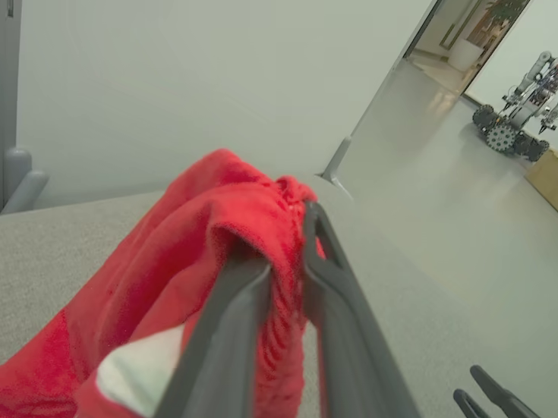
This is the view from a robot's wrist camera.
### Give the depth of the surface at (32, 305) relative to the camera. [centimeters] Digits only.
28.9

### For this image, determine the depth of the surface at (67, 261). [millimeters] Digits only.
331

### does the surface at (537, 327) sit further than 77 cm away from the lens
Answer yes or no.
Yes

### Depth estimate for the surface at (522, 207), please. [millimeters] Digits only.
2176

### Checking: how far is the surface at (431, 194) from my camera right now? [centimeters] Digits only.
181.6

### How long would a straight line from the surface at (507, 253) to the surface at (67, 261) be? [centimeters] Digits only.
178.9

